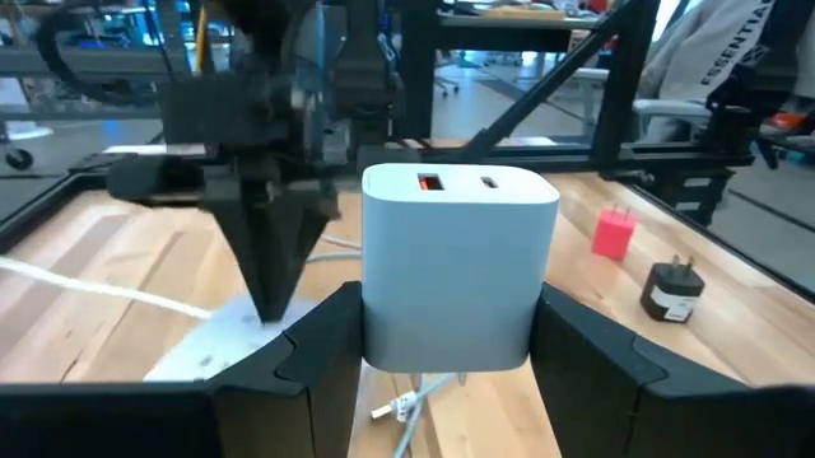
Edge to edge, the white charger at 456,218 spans 4.0cm.
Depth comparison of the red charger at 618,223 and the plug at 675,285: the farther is the red charger.
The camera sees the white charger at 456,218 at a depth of 8.4cm.
